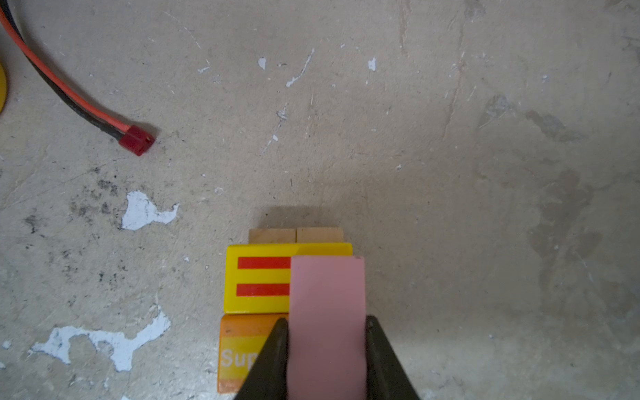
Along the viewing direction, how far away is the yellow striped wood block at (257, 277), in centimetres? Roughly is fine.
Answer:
That's 10 centimetres.
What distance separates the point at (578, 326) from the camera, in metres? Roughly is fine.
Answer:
Around 0.14 metres.
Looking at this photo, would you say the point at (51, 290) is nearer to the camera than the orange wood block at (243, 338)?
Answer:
no
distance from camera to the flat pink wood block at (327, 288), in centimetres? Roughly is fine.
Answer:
Maybe 10 centimetres.
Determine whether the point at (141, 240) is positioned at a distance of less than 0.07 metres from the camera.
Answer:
no
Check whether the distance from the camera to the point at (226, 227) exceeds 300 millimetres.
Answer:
no
